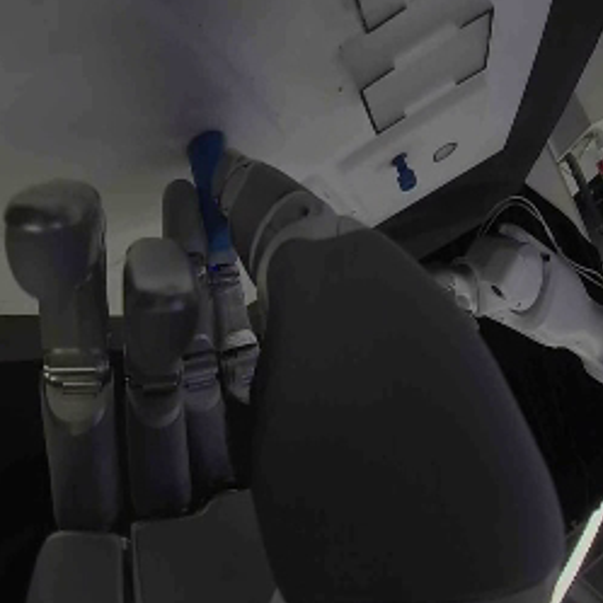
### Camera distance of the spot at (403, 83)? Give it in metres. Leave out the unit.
0.132

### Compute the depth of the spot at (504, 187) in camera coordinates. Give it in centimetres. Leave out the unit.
45.6

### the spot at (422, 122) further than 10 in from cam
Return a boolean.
false

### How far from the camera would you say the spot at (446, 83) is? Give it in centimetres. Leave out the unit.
14.2

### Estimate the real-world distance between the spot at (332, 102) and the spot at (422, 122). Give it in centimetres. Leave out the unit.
7.3

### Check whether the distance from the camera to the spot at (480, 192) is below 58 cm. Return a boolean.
true

